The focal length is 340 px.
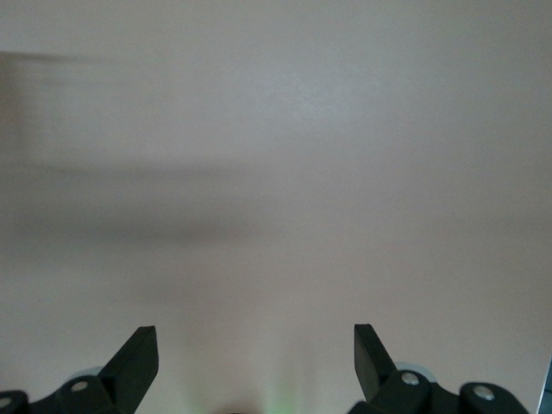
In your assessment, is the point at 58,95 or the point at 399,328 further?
the point at 399,328

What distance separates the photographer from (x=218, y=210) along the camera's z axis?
580 millimetres

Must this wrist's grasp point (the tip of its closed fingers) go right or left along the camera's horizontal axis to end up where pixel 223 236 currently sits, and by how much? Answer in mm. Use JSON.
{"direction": "left", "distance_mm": 85}

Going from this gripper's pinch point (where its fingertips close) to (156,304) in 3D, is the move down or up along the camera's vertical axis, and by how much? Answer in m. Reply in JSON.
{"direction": "down", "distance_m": 0.118}

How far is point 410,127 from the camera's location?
22.47 inches

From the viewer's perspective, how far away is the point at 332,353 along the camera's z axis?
2.177 ft

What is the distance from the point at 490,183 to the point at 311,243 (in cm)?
34.4

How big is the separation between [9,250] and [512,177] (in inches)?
35.53

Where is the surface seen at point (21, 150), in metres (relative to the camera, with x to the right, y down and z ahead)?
(-0.416, -0.094, 0.534)

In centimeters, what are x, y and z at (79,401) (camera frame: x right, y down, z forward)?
(-5.8, 5.6, 9.6)

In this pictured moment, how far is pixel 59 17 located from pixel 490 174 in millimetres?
755

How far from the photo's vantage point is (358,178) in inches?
23.01

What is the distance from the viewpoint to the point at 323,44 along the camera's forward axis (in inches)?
20.87

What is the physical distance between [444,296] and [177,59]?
646 mm

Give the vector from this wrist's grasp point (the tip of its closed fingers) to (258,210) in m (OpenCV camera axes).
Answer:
(-0.024, -0.057, 0.421)

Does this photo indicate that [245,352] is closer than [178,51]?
No

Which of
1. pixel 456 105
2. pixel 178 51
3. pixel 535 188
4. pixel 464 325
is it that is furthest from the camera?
pixel 464 325

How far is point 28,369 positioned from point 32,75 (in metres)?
0.530

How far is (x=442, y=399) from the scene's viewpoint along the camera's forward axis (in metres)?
0.100

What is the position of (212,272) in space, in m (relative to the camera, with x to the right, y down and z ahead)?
(-0.119, 0.117, 0.606)

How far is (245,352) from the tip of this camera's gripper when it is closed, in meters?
0.536

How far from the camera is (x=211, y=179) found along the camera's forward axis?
0.567 meters

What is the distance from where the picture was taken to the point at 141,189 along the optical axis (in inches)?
22.14

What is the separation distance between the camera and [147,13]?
50.2 centimetres

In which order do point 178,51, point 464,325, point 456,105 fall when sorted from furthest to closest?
point 464,325
point 456,105
point 178,51

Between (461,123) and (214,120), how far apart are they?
0.423 metres
